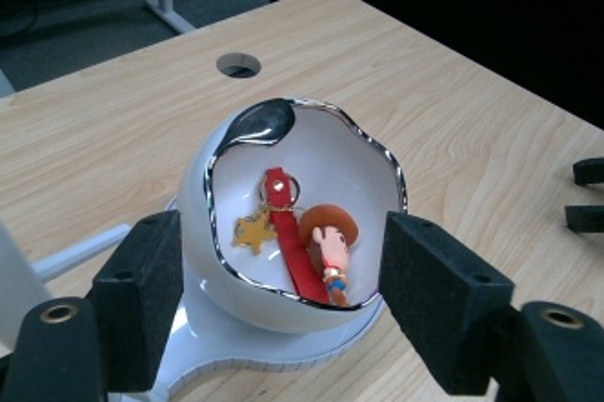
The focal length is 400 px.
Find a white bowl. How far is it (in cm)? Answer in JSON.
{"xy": [344, 168], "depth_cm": 26.1}
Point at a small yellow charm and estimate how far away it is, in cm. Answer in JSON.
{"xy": [253, 231], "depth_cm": 27.2}
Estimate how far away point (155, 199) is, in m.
0.316
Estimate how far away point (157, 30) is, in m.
1.639
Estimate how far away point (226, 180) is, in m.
0.275
